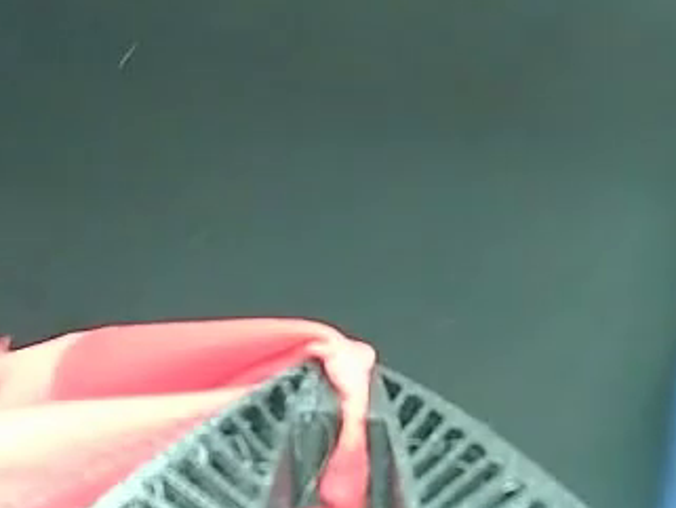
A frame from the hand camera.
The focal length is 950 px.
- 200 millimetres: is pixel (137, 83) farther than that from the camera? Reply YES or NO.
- YES
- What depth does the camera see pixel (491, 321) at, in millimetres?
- Estimated at 319 millimetres.
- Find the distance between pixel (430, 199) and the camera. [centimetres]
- Maybe 33.3 centimetres.
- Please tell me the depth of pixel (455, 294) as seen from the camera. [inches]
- Maybe 12.7 inches.
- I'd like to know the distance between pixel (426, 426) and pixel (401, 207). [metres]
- Looks like 0.216 metres.
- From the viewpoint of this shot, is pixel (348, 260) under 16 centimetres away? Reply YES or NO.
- NO
